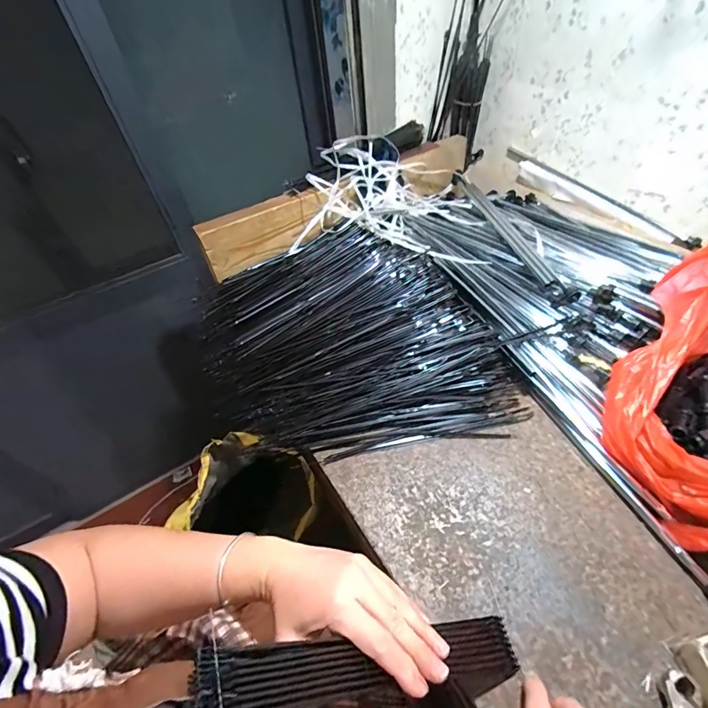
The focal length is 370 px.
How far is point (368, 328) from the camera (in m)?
0.514
